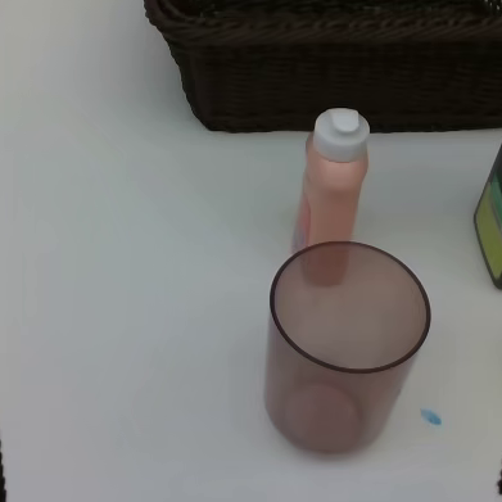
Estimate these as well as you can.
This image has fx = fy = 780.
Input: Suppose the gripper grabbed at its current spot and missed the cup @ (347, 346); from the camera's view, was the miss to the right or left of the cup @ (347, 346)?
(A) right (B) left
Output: (B)
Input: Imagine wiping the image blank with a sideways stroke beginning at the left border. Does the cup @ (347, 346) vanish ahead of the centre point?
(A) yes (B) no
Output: (B)
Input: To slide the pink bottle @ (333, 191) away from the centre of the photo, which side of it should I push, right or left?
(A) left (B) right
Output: (A)
